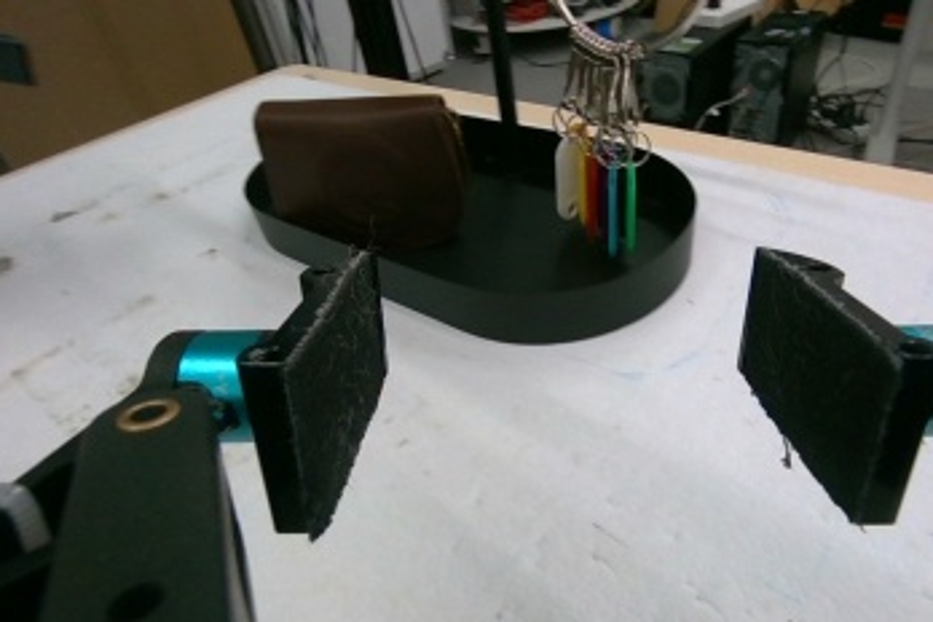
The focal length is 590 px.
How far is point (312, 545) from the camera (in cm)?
20.4
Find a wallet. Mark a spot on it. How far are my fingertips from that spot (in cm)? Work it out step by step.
Where the fingertips would meet: pixel (563, 355), depth ≈ 11.2 cm
Wallet: pixel (365, 162), depth ≈ 30.4 cm
Ahead = object depth - fingertip depth = 30.4 - 11.2 = 19.2 cm
Right of the fingertips ≈ -8.8 cm
Down from the fingertips ≈ -8.9 cm
Distance = √(ahead² + right² + down²) = √(19.2² + (-8.8)² + (-8.9)²) = 22.9 cm
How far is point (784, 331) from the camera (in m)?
0.09
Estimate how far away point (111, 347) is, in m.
0.31
